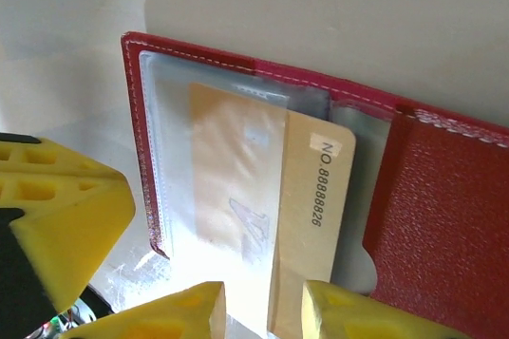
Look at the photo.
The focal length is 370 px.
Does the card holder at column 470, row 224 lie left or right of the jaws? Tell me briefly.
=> In this image, the card holder at column 470, row 224 sits on the gripper's right.
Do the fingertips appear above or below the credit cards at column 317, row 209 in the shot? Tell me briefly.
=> In the shot, the fingertips are below the credit cards at column 317, row 209.
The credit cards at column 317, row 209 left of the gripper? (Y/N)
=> N.
